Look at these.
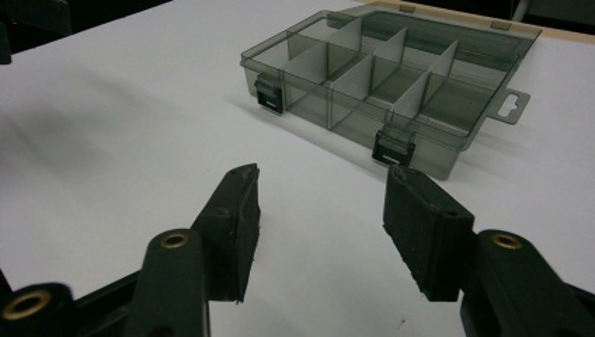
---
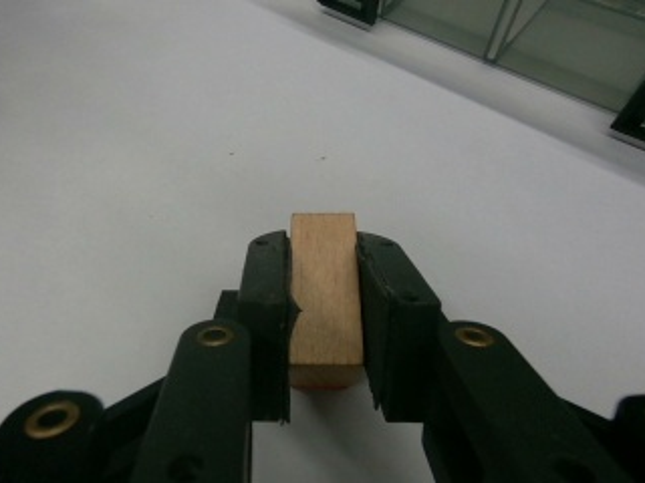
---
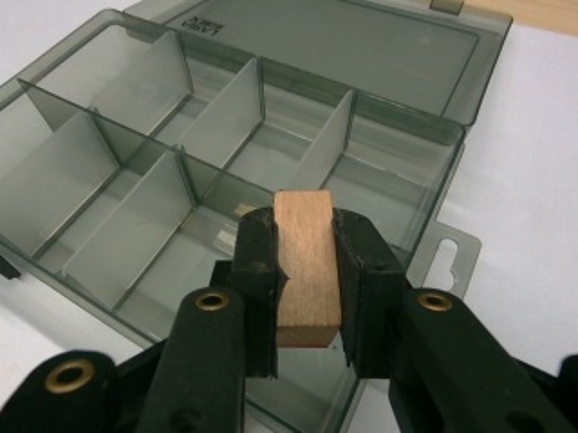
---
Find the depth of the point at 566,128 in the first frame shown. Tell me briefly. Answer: Roughly 24.1 centimetres.
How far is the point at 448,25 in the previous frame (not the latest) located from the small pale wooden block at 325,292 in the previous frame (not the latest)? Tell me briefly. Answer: Approximately 13.1 centimetres.
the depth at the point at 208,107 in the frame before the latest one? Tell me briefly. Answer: Roughly 15.5 centimetres.
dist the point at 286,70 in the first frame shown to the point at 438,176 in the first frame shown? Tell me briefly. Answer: About 14.3 centimetres, straight-line.
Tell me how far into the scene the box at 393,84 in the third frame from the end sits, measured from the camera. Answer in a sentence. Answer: I'd say 26.0 centimetres.
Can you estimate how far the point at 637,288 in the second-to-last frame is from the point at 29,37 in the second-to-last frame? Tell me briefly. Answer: Somewhere around 23.7 centimetres.
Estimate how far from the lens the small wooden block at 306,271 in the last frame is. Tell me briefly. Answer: Somewhere near 8.7 centimetres.
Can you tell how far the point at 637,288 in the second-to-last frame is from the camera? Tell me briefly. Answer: Around 12.3 centimetres.
